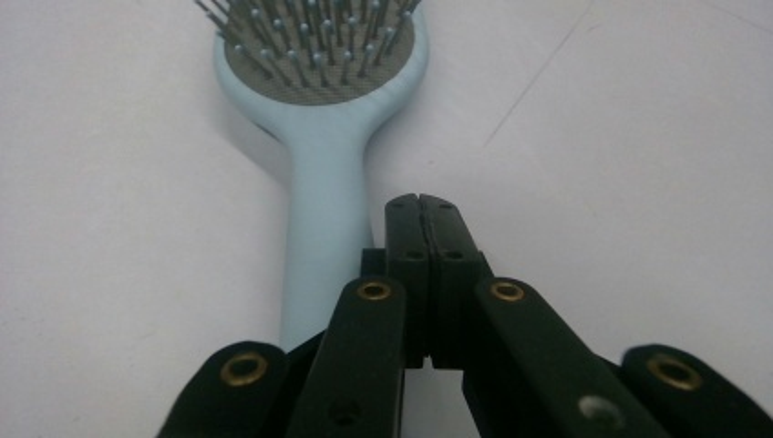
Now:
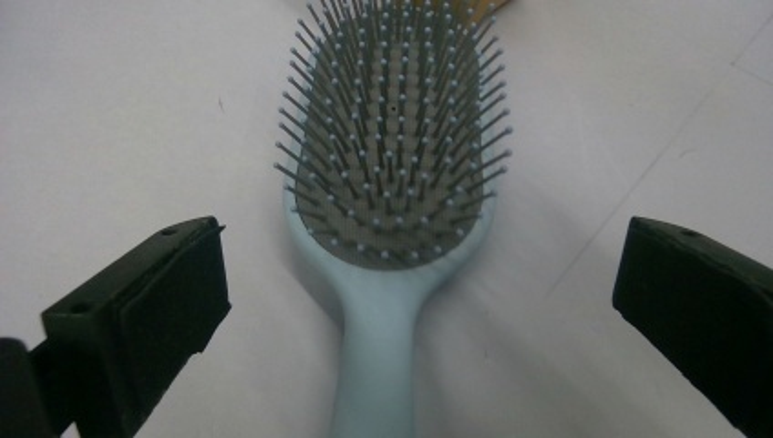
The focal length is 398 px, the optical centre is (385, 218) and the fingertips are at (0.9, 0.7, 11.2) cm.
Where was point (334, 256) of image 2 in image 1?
[267, 98]
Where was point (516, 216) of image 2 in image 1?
[448, 82]
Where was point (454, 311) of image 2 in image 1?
[398, 162]
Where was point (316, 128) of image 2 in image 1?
out of view
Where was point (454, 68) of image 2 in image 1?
out of view
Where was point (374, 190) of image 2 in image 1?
[305, 28]
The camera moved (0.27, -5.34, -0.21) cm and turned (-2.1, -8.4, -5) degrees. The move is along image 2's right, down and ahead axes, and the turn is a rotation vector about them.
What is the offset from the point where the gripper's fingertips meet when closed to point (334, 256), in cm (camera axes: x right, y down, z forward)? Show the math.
In image 1: (267, 98)
Lens distortion: small
With the camera's turn undone = (267, 98) rotated by (2.1, 8.4, 5) degrees = (338, 79)
Shift in y = 79 - 256 = -177 px
Pixels from centre = 79 - 218 = -139 px
Depth = (focal length * move down - pixels from centre * move ahead) / shift = (398 * (-5.34) - (-139) * (-0.21)) / (-177) = (-2125.32 - 29.19) / (-177) = -2154.51 / (-177) = 12.2 cm
Right of the camera = (x - centre x) * depth / focal length = (334 - 385) * 12.2 / 398 = -1.6 cm
Down from the camera = (y - centre y) * depth / focal length = (256 - 218) * 12.2 / 398 = 1.2 cm
From the fingertips = (right, down, depth) - fingertips = (-1.6, 1.2, 12.2) - (0.9, 0.7, 11.2) = (-2.5, 0.5, 1.0) cm
If I closed now, would that point be between the fingertips? maybe
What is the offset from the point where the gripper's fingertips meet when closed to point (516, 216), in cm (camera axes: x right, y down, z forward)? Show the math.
In image 1: (448, 82)
Lens distortion: small
With the camera's turn undone = (448, 82) rotated by (2.1, 8.4, 5) degrees = (524, 69)
Shift in y = 69 - 216 = -147 px
Pixels from centre = 69 - 218 = -149 px
Depth = (focal length * move down - pixels from centre * move ahead) / shift = (398 * (-5.34) - (-149) * (-0.21)) / (-147) = (-2125.32 - 31.29) / (-147) = -2156.61 / (-147) = 14.7 cm
Right of the camera = (x - centre x) * depth / focal length = (516 - 385) * 14.7 / 398 = 4.8 cm
Down from the camera = (y - centre y) * depth / focal length = (216 - 218) * 14.7 / 398 = -0.1 cm
From the fingertips = (right, down, depth) - fingertips = (4.8, -0.1, 14.7) - (0.9, 0.7, 11.2) = (3.9, -0.8, 3.5) cm
If I closed now, would that point be between the fingertips? no
